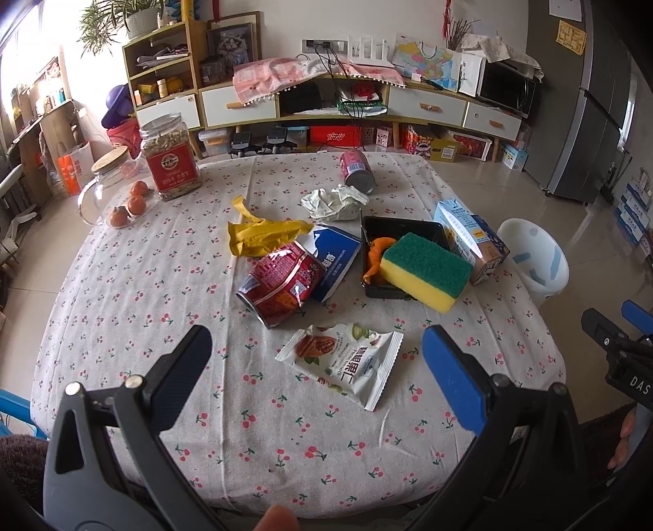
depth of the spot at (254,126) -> Around 114.1 cm.
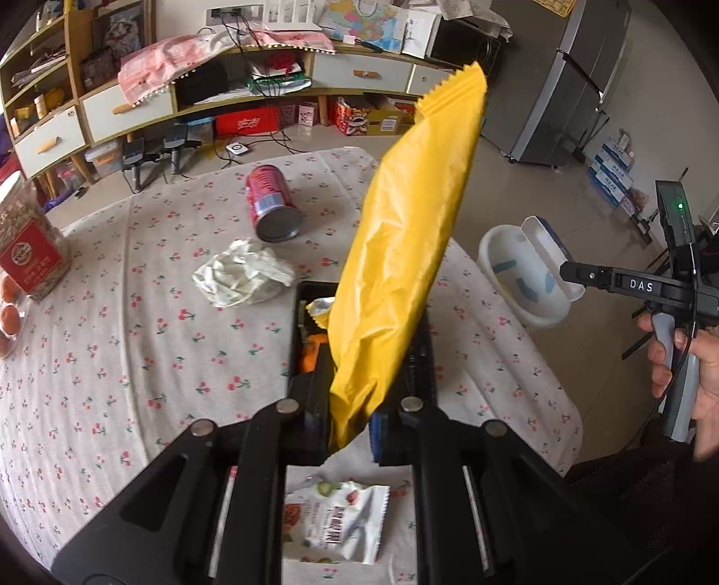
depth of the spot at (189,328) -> Around 22.4 cm.
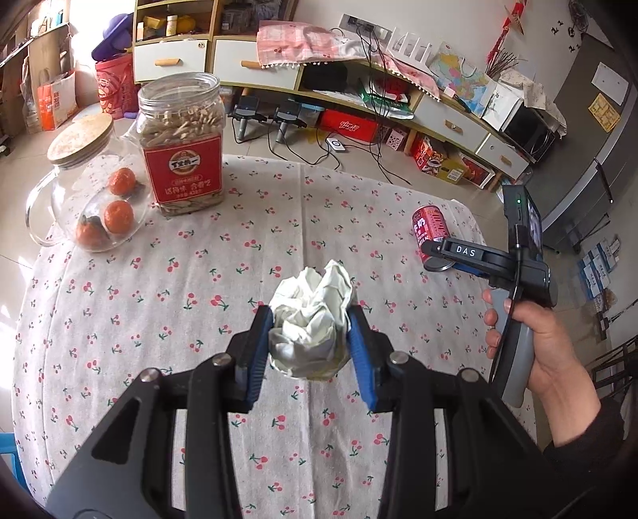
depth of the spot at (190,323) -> Around 20.2 cm.
